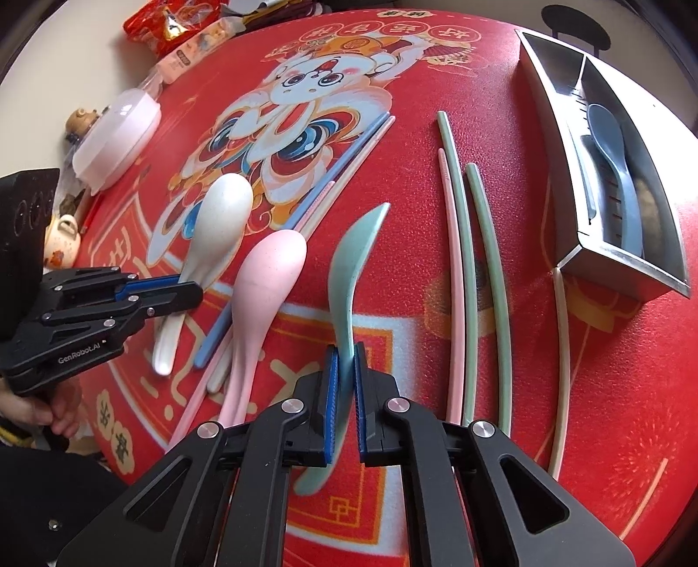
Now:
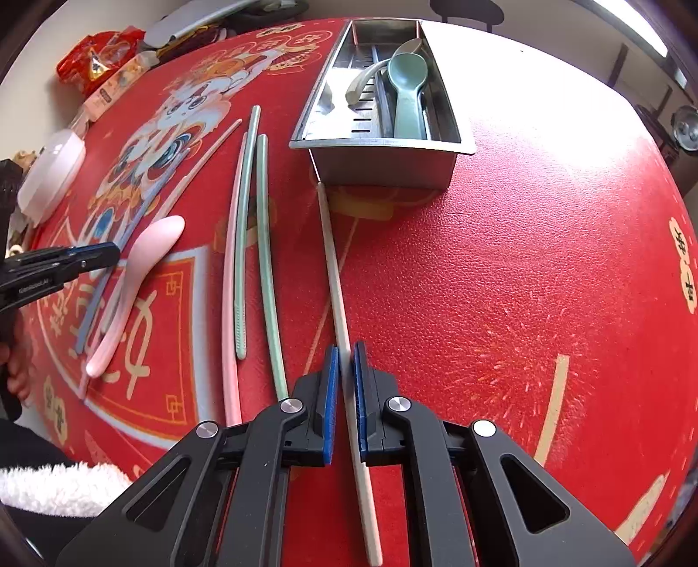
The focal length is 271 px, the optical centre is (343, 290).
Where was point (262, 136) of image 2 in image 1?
[473, 166]
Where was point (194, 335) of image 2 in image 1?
hidden
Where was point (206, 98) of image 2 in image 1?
[344, 77]
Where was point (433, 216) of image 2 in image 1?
[635, 331]
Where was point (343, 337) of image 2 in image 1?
[561, 455]
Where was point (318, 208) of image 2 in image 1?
[556, 303]
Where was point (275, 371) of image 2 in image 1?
hidden
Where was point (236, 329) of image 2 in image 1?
hidden
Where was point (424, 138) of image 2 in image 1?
[645, 245]
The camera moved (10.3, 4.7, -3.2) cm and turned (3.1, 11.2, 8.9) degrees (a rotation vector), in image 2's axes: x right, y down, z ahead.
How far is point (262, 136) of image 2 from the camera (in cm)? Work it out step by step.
In image 1: (473, 166)
Lens distortion: too large to triangulate
Depth by eye ≈ 18.3 cm
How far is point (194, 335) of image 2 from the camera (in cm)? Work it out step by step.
In image 1: hidden, so can't triangulate
Depth by eye ≈ 14.4 cm
